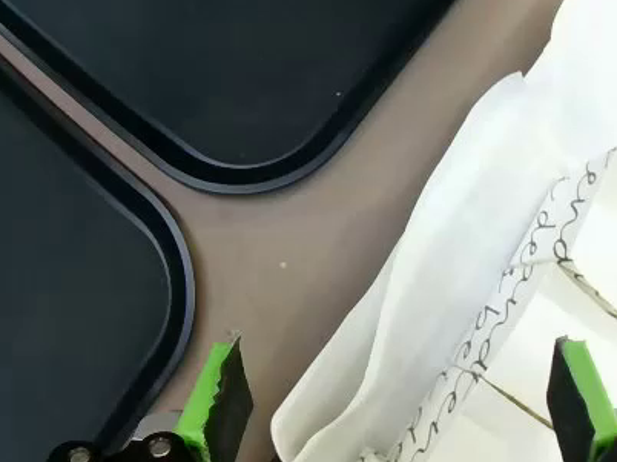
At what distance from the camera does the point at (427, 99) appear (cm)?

about 25.8 cm

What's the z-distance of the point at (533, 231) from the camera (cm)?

about 20.5 cm

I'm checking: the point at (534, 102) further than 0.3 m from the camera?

no

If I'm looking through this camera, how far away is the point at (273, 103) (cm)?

about 25.9 cm

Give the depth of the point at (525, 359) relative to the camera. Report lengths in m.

about 0.193 m

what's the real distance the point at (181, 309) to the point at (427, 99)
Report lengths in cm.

about 15.2 cm

